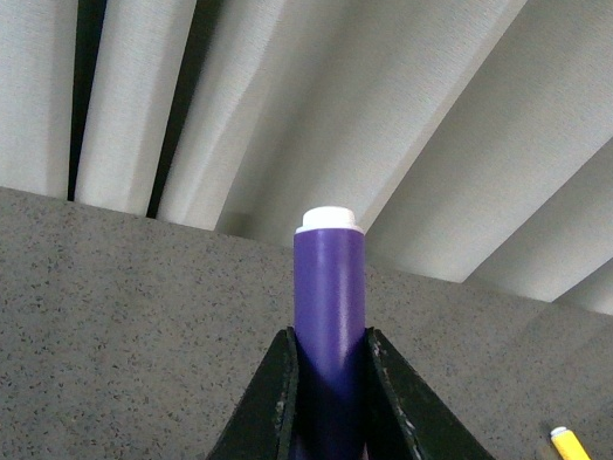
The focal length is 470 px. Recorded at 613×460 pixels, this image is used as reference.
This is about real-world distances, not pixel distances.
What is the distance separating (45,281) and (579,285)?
1.792 ft

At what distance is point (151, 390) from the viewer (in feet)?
0.80

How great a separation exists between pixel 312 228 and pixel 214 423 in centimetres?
19.1

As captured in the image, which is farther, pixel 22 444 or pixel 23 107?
pixel 23 107

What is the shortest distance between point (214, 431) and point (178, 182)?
6.91 inches

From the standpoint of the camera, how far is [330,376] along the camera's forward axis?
0.09 meters

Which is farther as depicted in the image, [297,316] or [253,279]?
[253,279]

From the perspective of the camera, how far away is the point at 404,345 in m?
0.37

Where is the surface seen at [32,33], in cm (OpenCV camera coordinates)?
(-14.7, -10.5, 24.5)

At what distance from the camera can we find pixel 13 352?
0.745 feet

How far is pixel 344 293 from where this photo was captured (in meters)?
0.09

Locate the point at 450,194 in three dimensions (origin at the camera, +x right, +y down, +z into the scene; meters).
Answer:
(0.127, -0.031, 0.421)

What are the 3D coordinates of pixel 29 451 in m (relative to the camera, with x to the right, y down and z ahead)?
(-0.124, 0.099, 0.197)

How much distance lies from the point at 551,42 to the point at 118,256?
0.34 metres

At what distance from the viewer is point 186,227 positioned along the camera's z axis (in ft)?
1.18

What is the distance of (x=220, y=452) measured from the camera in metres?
0.06

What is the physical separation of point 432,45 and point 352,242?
247 millimetres

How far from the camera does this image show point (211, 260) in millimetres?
343

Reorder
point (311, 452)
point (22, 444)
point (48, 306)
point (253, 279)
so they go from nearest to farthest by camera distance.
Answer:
point (311, 452)
point (22, 444)
point (48, 306)
point (253, 279)

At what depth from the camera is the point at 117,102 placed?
11.09 inches

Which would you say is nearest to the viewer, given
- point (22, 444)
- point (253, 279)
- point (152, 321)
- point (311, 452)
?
point (311, 452)

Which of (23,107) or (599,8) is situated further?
(599,8)

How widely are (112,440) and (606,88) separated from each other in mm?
388
